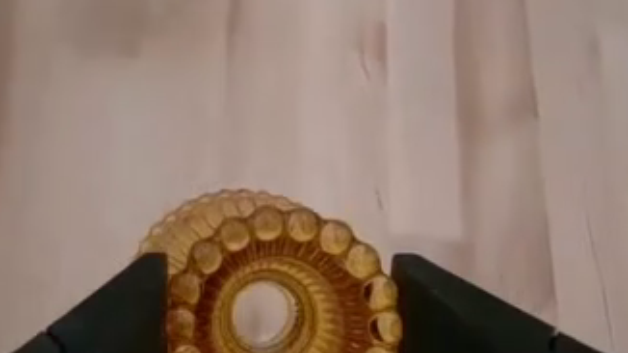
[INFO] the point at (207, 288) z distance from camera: 0.097 metres
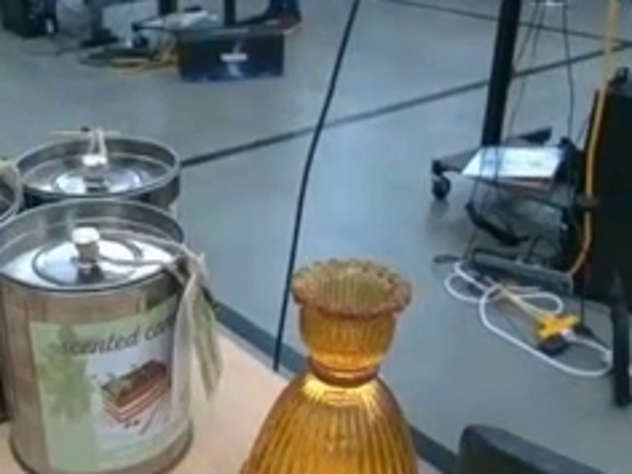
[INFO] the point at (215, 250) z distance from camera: 2.811 metres
